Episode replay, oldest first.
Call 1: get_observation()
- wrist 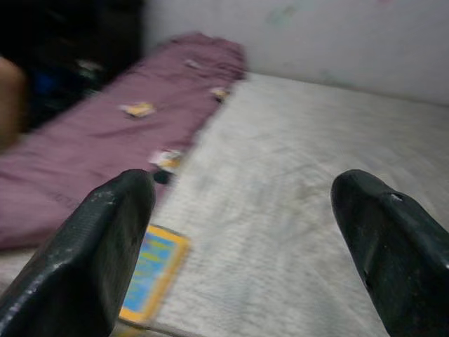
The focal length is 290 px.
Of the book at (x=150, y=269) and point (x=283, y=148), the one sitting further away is point (x=283, y=148).
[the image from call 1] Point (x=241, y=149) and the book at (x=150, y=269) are 18 inches apart.
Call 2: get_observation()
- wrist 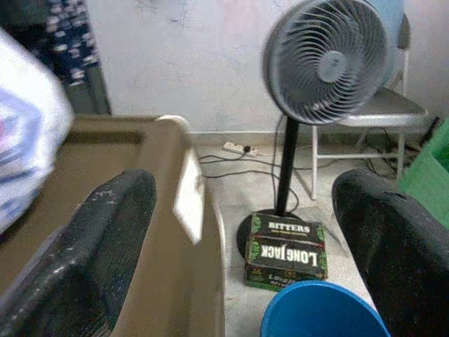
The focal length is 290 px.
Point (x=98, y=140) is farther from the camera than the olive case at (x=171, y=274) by 3 inches.
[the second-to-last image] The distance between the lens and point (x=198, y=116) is 37 inches.
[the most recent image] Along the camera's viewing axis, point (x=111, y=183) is 3 inches out.
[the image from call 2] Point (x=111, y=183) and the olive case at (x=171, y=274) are 6 inches apart.
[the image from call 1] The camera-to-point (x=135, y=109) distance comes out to 37 inches.
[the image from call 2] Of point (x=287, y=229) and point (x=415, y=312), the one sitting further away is point (x=287, y=229).
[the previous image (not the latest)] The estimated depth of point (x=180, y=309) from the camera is 17 inches.
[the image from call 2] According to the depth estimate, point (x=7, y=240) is 8 inches from the camera.
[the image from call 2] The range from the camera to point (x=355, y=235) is 3 inches.
